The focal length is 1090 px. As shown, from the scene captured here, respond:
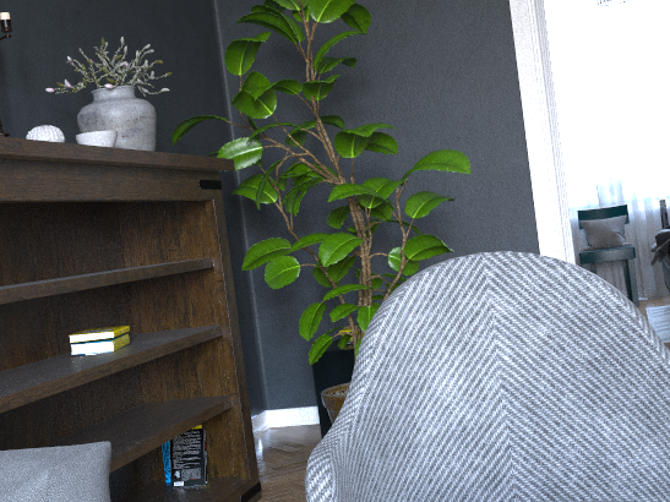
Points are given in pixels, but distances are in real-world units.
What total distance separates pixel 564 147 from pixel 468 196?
15.0 ft

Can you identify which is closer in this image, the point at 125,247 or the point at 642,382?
the point at 642,382

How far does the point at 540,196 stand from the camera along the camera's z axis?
475 centimetres

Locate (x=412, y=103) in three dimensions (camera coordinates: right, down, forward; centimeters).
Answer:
(35, -66, 491)

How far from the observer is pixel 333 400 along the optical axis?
12.5ft

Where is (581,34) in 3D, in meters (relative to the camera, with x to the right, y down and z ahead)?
(2.04, -1.79, 9.08)

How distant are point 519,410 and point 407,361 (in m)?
0.21

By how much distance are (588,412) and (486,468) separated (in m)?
0.18

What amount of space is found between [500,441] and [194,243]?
6.98 feet

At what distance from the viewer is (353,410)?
162cm

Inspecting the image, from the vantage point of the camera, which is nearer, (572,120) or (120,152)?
(120,152)

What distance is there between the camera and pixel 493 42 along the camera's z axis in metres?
4.80

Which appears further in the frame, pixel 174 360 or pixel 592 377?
pixel 174 360

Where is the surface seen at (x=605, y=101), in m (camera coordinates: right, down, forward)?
(2.24, -1.24, 9.06)

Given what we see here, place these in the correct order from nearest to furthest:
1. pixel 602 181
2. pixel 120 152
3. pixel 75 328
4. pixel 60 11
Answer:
pixel 120 152 < pixel 75 328 < pixel 60 11 < pixel 602 181

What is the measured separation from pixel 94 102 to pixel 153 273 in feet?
1.90

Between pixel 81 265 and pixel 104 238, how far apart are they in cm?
20

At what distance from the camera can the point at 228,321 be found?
3631 millimetres

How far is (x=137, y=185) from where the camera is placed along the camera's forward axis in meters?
3.06

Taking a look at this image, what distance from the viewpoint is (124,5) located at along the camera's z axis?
415 cm

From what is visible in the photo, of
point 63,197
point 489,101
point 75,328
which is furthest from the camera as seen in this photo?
point 489,101

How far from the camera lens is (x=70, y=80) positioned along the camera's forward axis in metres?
3.65

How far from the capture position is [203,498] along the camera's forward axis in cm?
343
